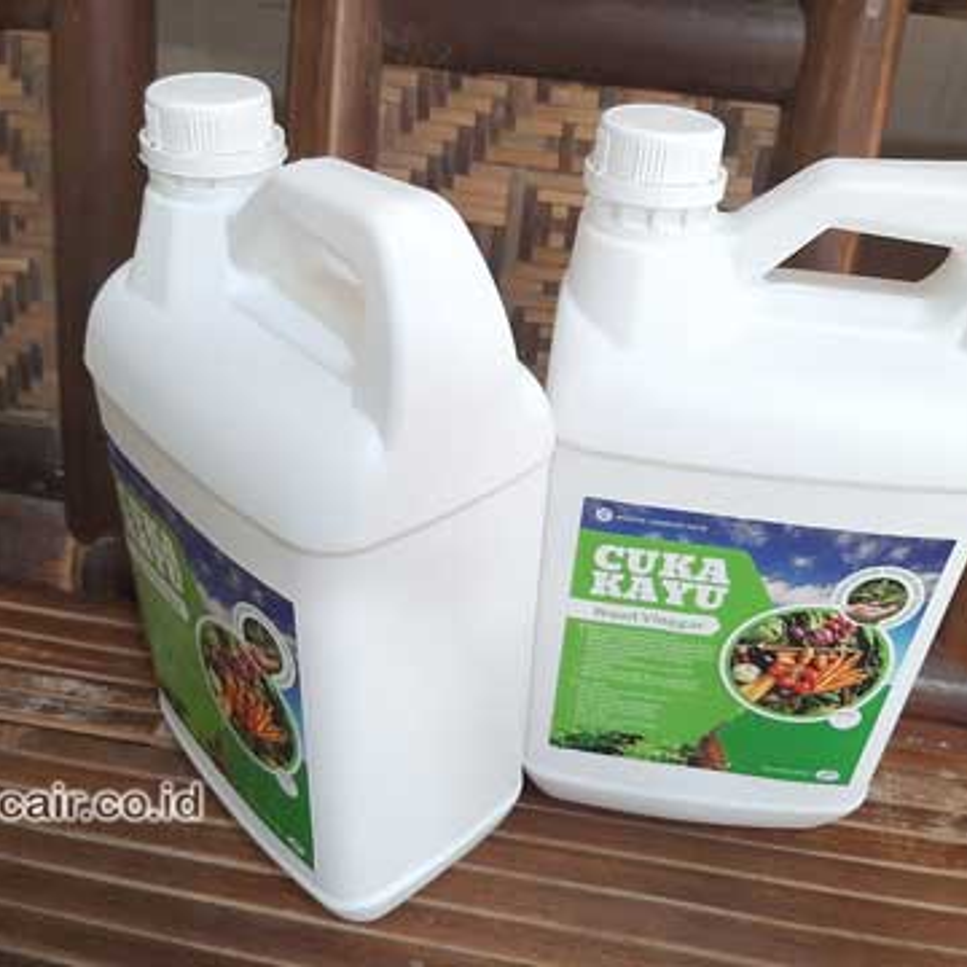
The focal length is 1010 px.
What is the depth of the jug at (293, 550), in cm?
42.4
